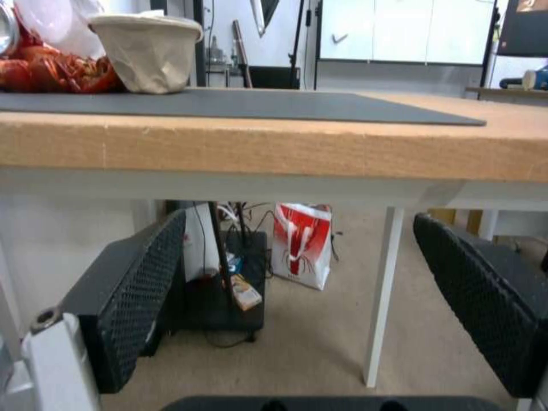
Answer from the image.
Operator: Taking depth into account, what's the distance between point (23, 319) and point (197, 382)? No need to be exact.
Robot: 0.67m
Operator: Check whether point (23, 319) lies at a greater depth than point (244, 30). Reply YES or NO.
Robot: NO
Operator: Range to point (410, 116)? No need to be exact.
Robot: 0.23m
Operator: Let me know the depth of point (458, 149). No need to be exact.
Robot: 0.17m
